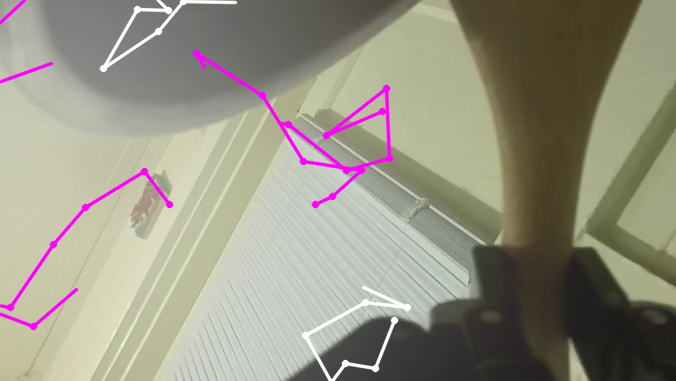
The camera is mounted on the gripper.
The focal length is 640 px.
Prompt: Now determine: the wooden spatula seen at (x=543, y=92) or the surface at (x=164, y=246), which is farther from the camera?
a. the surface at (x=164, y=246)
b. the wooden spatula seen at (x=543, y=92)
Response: a

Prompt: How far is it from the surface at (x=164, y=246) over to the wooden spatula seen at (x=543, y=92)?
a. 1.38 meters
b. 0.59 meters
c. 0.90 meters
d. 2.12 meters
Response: a

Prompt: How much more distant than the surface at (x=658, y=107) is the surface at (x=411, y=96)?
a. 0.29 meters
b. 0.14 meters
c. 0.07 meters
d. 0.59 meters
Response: d

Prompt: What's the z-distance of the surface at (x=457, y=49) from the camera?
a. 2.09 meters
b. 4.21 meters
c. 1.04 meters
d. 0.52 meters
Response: c

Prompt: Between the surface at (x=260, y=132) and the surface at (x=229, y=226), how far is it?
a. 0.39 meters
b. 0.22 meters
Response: b

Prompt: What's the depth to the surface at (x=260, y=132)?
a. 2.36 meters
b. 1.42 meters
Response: b

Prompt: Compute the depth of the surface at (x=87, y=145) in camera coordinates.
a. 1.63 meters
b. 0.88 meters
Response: a

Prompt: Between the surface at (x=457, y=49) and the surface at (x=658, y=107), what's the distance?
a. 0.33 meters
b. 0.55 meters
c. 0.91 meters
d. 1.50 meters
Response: b

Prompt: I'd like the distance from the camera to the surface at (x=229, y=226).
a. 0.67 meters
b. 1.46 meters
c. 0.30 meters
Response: b

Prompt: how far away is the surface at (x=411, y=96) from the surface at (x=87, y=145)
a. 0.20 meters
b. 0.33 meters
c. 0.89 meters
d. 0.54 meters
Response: c

